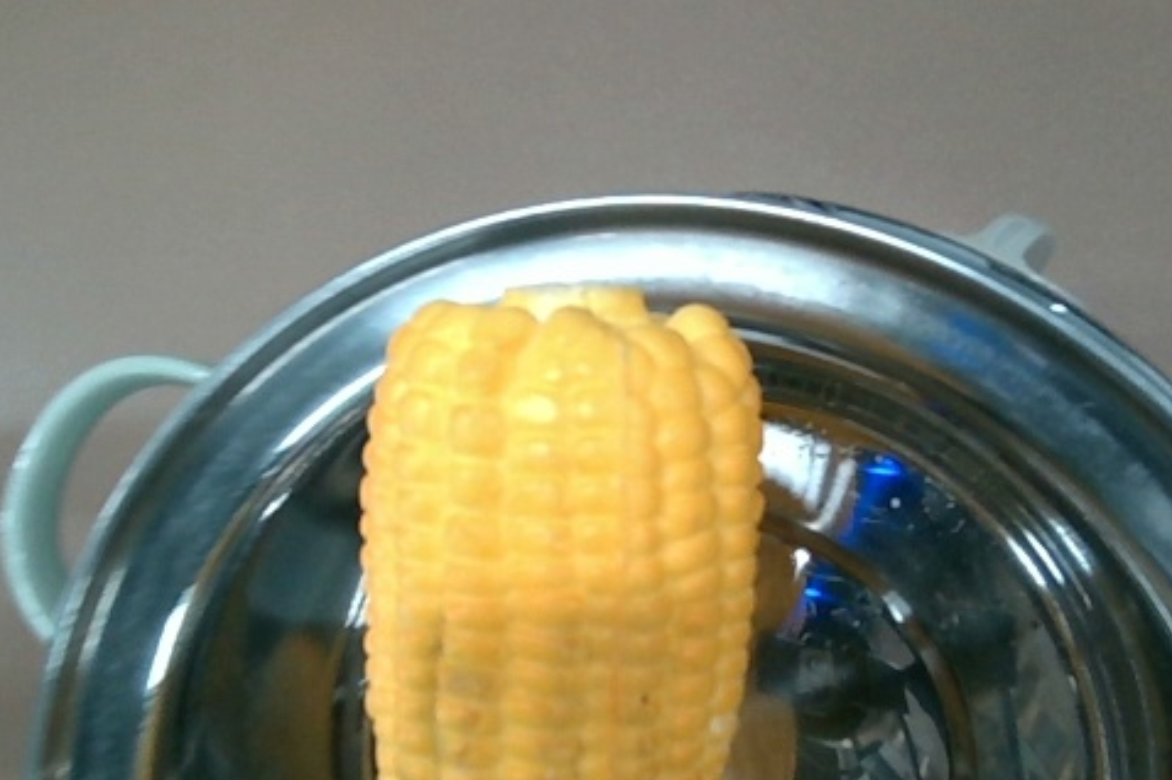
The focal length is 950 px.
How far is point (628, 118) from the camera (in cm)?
30.1
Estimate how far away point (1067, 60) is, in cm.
27.0
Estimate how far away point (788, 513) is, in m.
0.233
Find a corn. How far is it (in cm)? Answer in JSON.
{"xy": [565, 614], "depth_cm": 10.3}
